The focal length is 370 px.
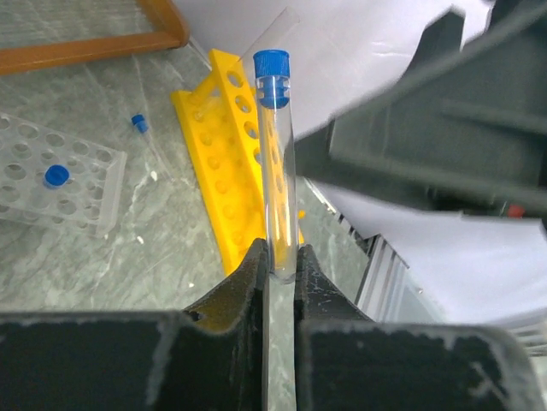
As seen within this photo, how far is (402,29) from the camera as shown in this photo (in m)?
0.448

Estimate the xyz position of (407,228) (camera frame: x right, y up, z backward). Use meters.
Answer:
(0.234, -0.040, -0.627)

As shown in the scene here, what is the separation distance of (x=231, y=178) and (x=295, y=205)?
0.323 metres

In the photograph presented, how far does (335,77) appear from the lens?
0.519 metres

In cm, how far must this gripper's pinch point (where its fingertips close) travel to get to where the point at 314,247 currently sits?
39.0

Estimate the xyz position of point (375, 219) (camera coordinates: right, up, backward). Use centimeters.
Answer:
(18.1, -2.5, -64.0)

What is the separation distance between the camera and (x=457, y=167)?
10.8cm

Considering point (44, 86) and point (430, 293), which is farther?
point (430, 293)

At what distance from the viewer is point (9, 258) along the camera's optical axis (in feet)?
0.974

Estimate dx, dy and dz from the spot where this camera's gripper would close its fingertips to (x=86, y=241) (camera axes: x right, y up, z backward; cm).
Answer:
(-17.0, -1.4, -18.8)

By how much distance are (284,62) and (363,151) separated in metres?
0.048

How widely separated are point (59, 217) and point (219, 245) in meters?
0.158

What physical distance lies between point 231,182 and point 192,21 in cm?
28.1

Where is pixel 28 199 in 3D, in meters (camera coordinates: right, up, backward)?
(-0.192, 0.005, -0.305)

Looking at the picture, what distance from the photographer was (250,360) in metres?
0.054

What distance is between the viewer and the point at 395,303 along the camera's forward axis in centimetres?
60.6

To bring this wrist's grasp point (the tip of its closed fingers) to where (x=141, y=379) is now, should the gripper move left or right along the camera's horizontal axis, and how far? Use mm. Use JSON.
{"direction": "left", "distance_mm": 17}

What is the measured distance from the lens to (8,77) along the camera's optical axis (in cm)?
35.0

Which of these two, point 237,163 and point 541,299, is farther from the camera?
point 541,299

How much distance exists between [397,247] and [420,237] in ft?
0.165

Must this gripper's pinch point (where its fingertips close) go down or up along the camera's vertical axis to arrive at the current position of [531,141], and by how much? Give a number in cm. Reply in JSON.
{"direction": "up", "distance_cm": 3.9}

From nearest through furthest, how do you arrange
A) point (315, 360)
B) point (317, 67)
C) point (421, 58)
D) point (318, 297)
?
point (315, 360) < point (318, 297) < point (421, 58) < point (317, 67)

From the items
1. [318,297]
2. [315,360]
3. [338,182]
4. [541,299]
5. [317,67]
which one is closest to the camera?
[315,360]

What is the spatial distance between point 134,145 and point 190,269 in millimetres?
145

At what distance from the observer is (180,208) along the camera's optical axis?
412 millimetres

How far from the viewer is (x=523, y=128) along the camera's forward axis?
110mm

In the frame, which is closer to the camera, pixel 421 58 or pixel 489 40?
pixel 489 40
